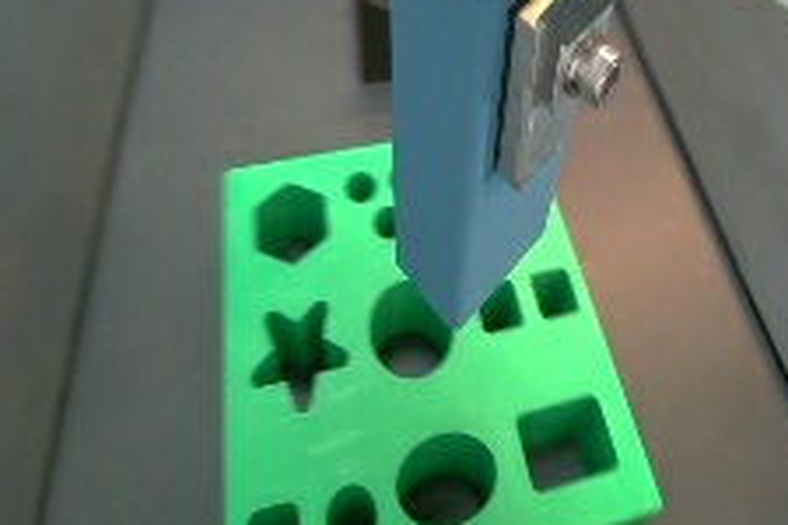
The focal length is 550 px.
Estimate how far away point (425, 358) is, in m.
0.38
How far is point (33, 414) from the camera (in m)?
0.33
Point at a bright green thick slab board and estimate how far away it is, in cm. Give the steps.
Location: (362, 495)
Edges: (226, 416), (606, 353)
Apparent size = √((606 - 226)² + (416 - 353)²) = 385 px
Real size ≈ 22.6 cm
Distance from the camera = focal length × real size / apparent size = 550 × 22.6 / 385 = 32.3 cm
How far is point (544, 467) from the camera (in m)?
0.35
